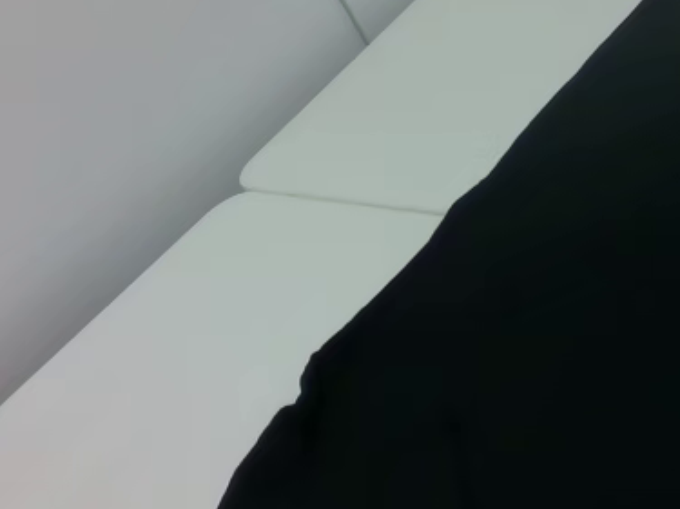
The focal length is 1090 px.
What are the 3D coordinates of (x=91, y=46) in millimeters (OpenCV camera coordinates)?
(-164, -139, 733)

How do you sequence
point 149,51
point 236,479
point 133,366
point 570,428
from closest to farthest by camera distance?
point 570,428
point 236,479
point 133,366
point 149,51

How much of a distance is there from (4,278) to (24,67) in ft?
0.451

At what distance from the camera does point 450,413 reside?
0.448 m

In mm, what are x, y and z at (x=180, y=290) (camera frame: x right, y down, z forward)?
(-97, 22, 679)

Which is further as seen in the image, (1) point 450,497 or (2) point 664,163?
(2) point 664,163

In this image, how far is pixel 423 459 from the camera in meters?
0.437

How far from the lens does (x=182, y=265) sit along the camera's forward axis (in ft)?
2.313

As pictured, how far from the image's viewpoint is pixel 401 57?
0.773m

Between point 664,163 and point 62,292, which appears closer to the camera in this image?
point 664,163

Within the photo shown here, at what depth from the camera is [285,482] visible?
0.474 meters

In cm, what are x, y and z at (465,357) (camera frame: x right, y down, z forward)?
(5.3, 4.4, 47.0)

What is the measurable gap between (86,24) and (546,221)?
0.367 metres

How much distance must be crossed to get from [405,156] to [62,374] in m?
0.244

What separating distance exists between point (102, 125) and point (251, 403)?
286mm

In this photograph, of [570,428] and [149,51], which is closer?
[570,428]

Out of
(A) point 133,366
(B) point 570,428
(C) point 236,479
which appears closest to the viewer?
(B) point 570,428

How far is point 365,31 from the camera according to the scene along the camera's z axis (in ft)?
2.795

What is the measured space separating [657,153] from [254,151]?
1.229ft

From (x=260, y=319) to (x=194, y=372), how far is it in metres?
0.044

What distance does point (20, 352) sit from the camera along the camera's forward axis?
75.0 centimetres

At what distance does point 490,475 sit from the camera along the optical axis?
0.411m

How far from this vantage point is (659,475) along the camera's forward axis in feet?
1.212
